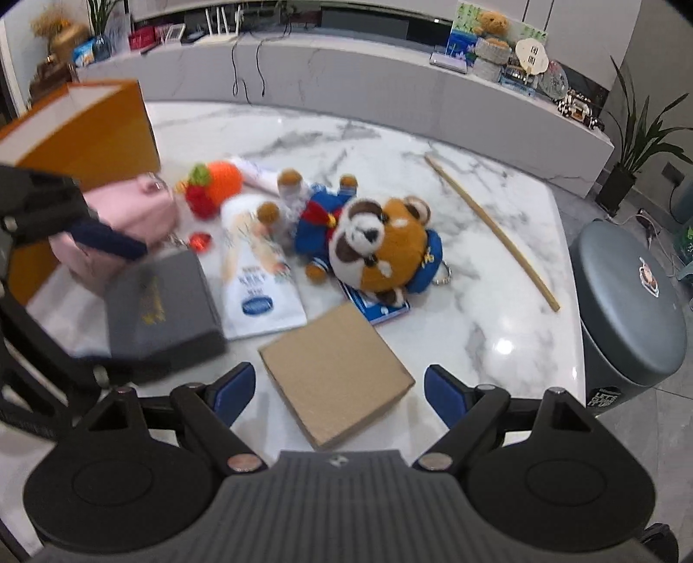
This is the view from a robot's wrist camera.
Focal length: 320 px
[request] Is the point at (x=205, y=292) farther from the camera than the point at (x=423, y=123), or is it the other way around? Tell me briefly.
[reply] The point at (x=423, y=123) lies farther out.
[request] Find a brown cardboard box and give the pixel. It may not be in the frame, in which case answer unknown.
[reply] (x=336, y=375)
